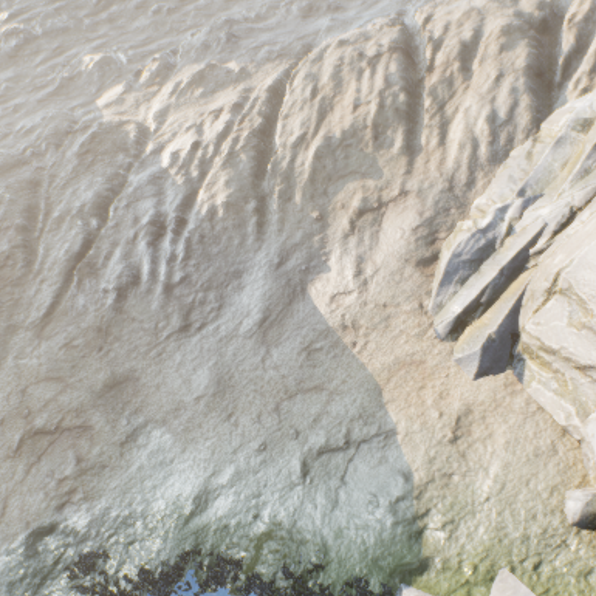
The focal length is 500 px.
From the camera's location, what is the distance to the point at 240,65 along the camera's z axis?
4591 centimetres

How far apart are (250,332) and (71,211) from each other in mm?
18475

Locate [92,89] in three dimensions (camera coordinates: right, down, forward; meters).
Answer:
(-21.62, -21.47, 53.47)

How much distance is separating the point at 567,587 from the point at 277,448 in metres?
9.41

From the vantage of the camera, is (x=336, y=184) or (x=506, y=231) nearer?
(x=506, y=231)

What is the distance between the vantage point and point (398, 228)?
23916 millimetres

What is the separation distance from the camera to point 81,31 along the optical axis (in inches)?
2729

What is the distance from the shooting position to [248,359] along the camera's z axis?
2131cm

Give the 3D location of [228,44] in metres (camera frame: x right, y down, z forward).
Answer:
(-6.91, -24.22, 50.76)

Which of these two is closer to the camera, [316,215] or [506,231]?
[506,231]

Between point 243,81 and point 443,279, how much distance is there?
30.6 metres

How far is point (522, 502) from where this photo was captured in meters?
12.4

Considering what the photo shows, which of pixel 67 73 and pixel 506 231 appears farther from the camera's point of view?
pixel 67 73

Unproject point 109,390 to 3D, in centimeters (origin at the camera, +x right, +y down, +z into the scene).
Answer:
(-878, 437, 2223)

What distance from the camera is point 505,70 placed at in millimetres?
27370

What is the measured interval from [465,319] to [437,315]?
1.31 meters

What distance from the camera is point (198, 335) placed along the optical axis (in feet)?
77.5

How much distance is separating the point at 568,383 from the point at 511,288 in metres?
4.53

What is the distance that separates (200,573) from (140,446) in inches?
271

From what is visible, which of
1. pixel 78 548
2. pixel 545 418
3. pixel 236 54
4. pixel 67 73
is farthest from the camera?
pixel 67 73

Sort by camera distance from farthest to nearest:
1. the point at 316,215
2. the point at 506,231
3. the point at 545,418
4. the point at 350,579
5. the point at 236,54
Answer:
the point at 236,54, the point at 316,215, the point at 506,231, the point at 545,418, the point at 350,579

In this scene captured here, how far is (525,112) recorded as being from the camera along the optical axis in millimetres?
24469

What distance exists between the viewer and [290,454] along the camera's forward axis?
16.6 meters
